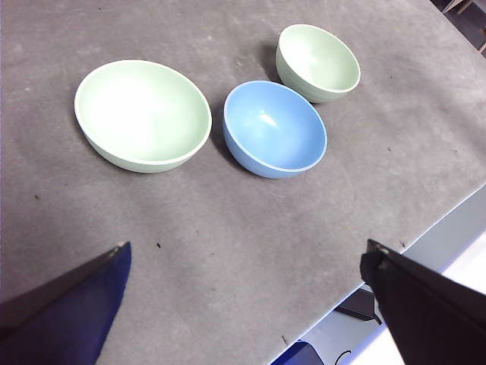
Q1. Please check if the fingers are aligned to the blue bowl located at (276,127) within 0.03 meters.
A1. No

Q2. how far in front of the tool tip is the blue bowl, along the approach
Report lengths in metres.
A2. 0.364 meters

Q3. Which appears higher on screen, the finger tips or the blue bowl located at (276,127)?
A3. The blue bowl located at (276,127)

